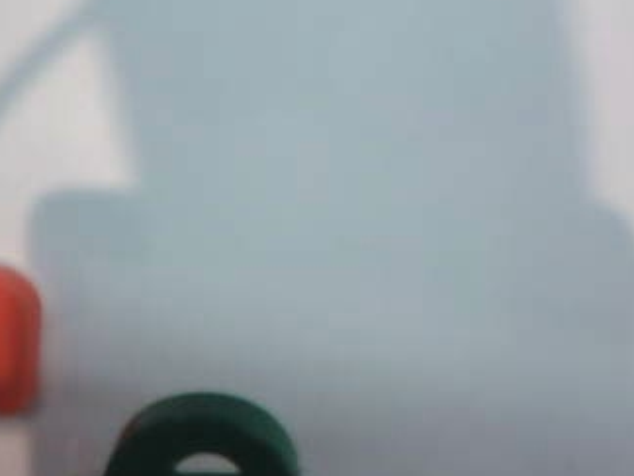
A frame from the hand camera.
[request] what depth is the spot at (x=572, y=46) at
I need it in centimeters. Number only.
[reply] 13.2
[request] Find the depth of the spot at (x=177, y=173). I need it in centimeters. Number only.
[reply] 13.8
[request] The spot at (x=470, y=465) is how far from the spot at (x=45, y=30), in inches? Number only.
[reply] 3.8
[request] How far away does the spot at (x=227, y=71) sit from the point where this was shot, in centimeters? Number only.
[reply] 13.4
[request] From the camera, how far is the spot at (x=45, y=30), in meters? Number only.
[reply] 0.133
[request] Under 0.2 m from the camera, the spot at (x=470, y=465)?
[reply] yep
